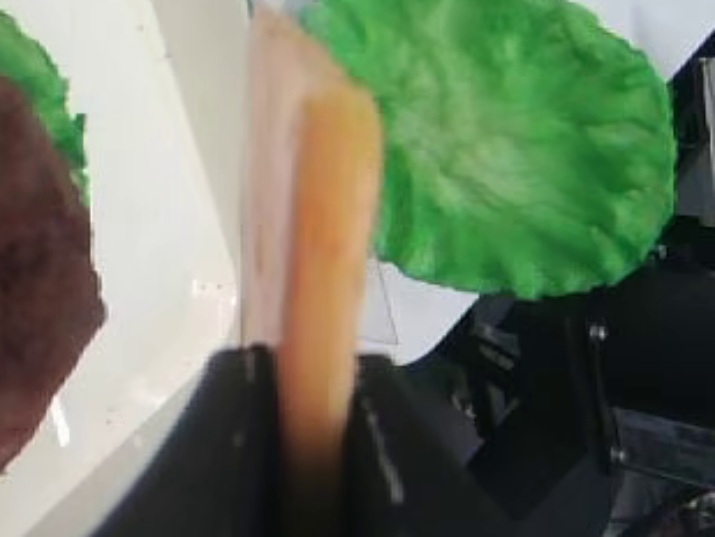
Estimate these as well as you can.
**Is the spot at pixel [105, 508] in excess of 50 cm from the lens?**
No

**Is the spot at pixel [662, 498] in excess of 20 cm from the lens?**
Yes

**Is the spot at pixel [575, 468] in excess of 20 cm from the lens?**
Yes

**Is the spot at pixel [334, 505] in excess of 5.8 cm from the lens?**
Yes

**Is the spot at pixel [419, 33] in excess of 20 cm from the lens?**
Yes

